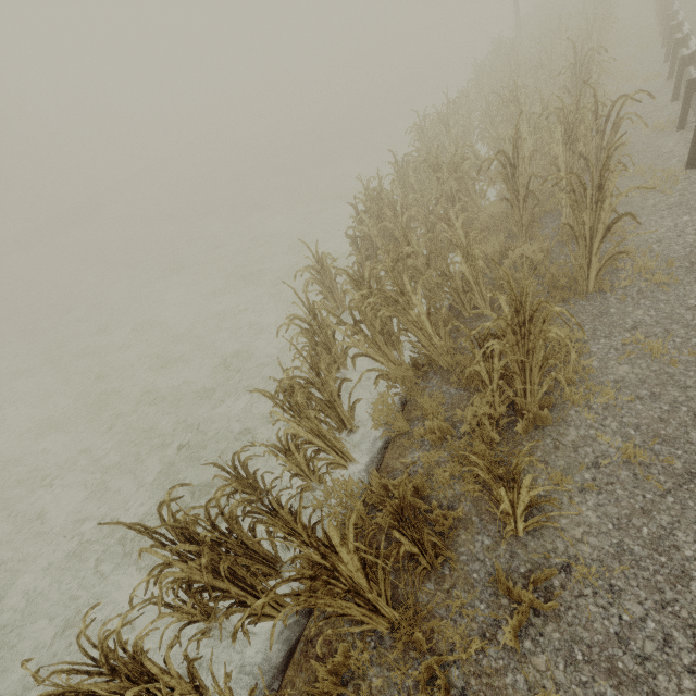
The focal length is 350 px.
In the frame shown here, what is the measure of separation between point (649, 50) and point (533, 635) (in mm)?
18304

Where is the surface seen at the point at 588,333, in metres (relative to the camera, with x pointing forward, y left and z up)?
(4.41, -3.05, 0.19)

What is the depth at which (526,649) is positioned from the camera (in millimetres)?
2559

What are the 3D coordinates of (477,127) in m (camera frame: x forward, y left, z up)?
(11.49, -4.29, 7.27)

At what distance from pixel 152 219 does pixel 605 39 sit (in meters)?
28.9

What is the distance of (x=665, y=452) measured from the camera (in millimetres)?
3164

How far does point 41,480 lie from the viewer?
731cm

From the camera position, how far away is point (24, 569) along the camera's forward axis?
18.5 feet

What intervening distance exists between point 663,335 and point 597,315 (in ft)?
2.34

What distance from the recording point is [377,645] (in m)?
2.83

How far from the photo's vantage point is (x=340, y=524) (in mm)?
3762

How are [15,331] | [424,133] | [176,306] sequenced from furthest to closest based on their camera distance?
[15,331] > [176,306] > [424,133]

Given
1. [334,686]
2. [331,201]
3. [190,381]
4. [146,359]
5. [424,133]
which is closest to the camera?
[334,686]

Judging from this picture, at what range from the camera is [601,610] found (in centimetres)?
257

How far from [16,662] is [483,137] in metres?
14.3

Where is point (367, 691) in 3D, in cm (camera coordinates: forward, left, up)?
(268, -15, -265)

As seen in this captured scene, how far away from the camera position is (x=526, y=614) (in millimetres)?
2623

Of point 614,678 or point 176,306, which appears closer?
point 614,678

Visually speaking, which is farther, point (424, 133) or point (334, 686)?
point (424, 133)

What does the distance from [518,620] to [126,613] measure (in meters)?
2.92

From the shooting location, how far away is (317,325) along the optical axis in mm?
5367

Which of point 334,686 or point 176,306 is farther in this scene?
point 176,306

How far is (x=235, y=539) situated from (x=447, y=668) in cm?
210
